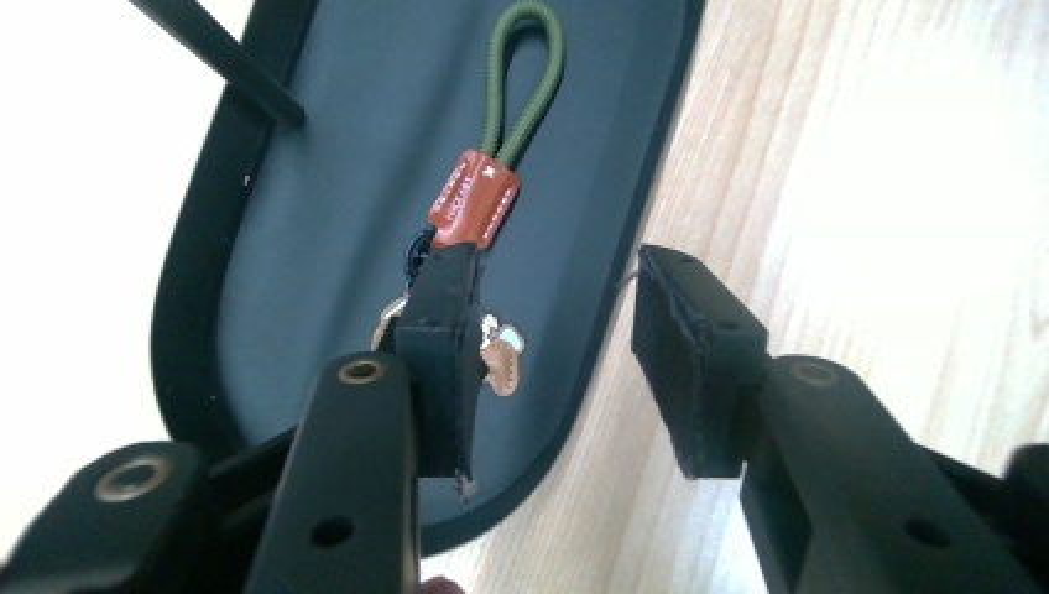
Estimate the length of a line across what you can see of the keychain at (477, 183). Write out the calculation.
Physical size ≈ 2.6 cm
Opposite edges: (452, 174), (514, 198)
Size in pixels = sqrt((514 - 452)^2 + (198 - 174)^2) = 66 px
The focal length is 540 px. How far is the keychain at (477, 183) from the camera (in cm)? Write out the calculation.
Depth = focal length * physical size / size in pixels = 540 * 2.6 / 66 = 21.3 cm
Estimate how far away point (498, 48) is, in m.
0.216
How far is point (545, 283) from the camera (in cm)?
21.4
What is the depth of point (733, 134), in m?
0.217
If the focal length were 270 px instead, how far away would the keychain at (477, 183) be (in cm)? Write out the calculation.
Depth = focal length * physical size / size in pixels = 270 * 2.6 / 66 = 10.6 cm
